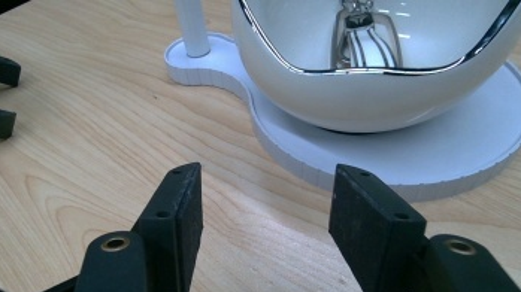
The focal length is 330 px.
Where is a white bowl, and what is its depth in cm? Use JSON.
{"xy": [451, 37], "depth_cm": 18.6}
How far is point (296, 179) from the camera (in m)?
0.188
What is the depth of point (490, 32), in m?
0.120
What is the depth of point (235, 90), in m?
0.244
